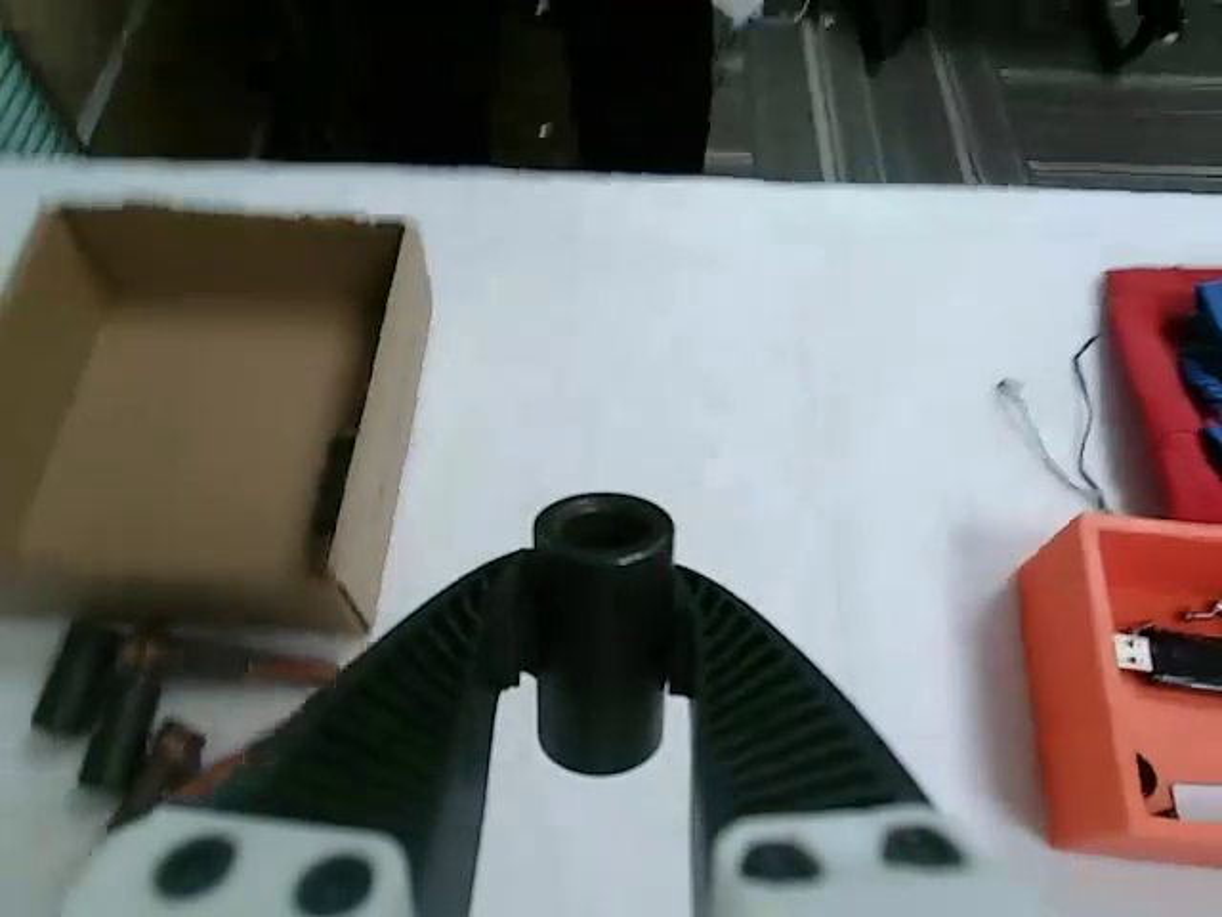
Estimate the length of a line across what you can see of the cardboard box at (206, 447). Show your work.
True size ≈ 16.4 cm
Edge pixels: (195, 622), (221, 214)
Size in the image = √((221 - 195)² + (622 - 214)²) = 409 px
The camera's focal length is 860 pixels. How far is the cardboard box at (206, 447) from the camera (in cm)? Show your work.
Depth = focal length × true size / size in the image = 860 × 16.4 / 409 = 34.5 cm
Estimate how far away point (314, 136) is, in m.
1.443
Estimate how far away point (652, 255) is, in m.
0.406
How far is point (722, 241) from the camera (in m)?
0.410
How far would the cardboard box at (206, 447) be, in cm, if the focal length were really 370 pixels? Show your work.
Depth = focal length × true size / size in the image = 370 × 16.4 / 409 = 14.8 cm
